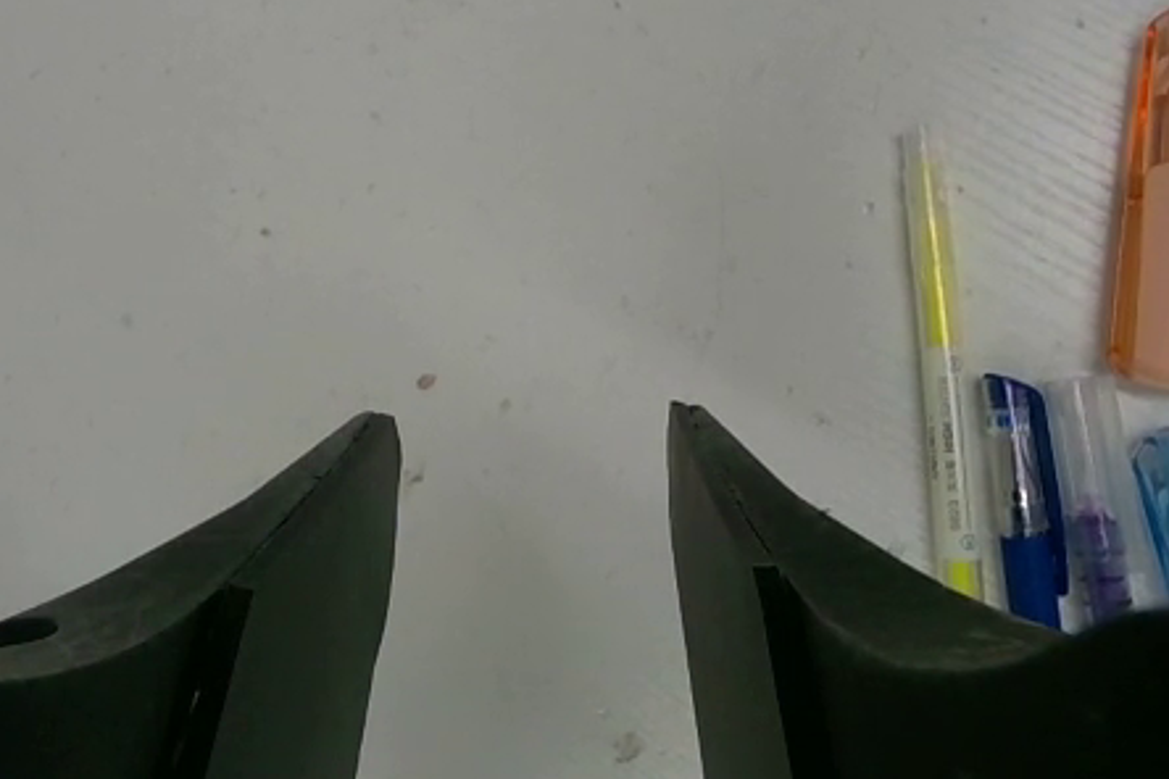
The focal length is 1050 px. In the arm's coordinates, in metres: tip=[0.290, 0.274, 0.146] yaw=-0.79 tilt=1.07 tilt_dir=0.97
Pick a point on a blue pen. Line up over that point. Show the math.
Blue pen: at (1017, 422)
Where the gripper would land: (707, 448)
Offset right in the picture ≈ 0.072 m
Offset up in the picture ≈ 0.005 m
Picture right, in the arm's axes = (cos(yaw), sin(yaw)) = (cos(-0.79), sin(-0.79)) = (0.704, -0.710)
Picture up, in the arm's axes = (-sin(yaw), cos(yaw)) = (0.710, 0.704)
Move = offset right · picture right + offset up · picture up = 0.072 · (0.704, -0.710) + 0.005 · (0.710, 0.704) = (0.054, -0.048) m
Goal = tip + move = (0.290, 0.274) + (0.054, -0.048) = (0.344, 0.226) m
Distance to move = √(0.054² + (-0.048)²) = 0.072 m
Lined up before moving (within 0.02 m)? 0.072 ≥ 0.02, so no
